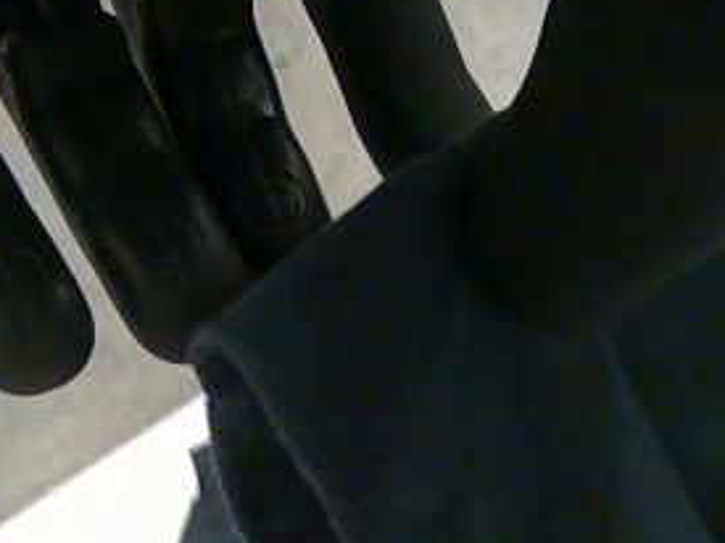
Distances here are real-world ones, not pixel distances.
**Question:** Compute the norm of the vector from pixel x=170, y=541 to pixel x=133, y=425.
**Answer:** Approx. 17.1 cm

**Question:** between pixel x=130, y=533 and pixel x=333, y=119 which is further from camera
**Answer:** Pixel x=333, y=119

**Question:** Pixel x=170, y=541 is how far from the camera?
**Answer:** Approx. 52.4 cm

